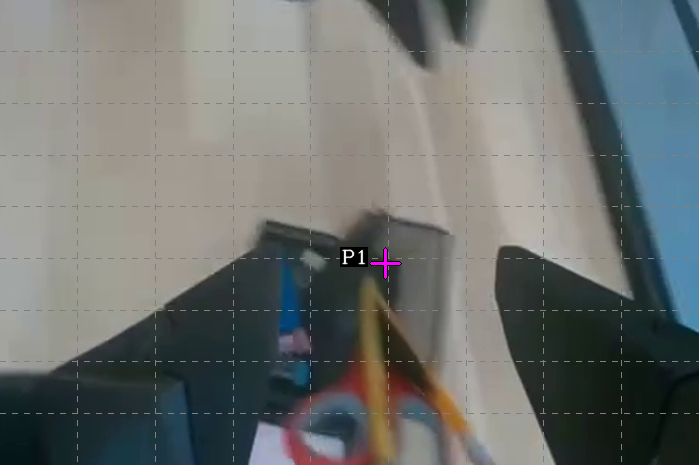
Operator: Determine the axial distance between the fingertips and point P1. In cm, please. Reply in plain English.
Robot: Depth-wise, along the approach, point P1 lies in front of the fingers by 16.7 cm.
